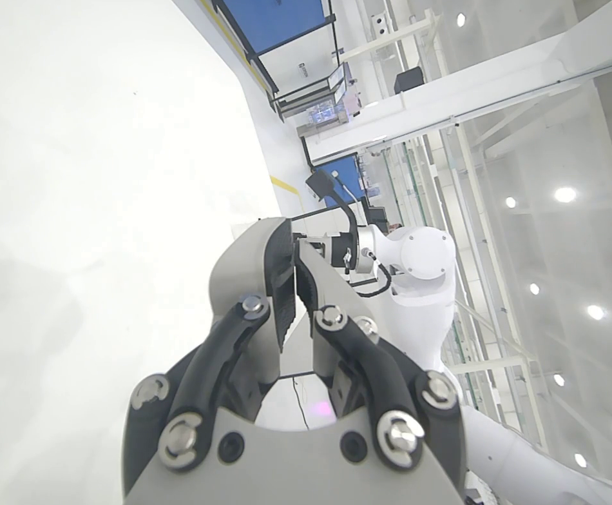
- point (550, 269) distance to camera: 11.8 ft
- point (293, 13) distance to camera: 6.8 ft
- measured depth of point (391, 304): 1.4 ft
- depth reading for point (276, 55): 8.2 ft
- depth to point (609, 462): 12.0 ft
